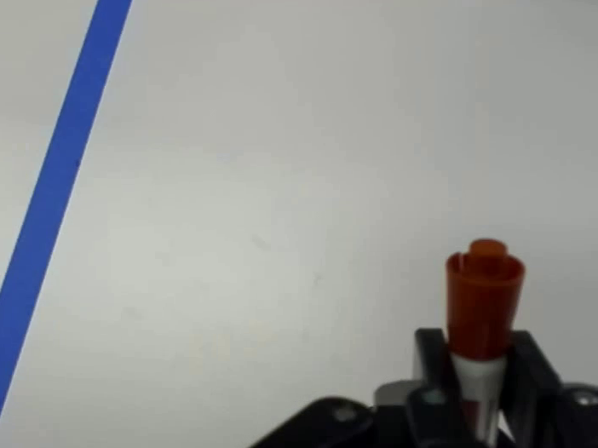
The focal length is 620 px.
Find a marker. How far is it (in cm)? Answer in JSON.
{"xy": [486, 271], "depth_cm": 15.1}
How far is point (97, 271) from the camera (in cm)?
37.4
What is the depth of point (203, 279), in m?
0.370
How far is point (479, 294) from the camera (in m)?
0.147
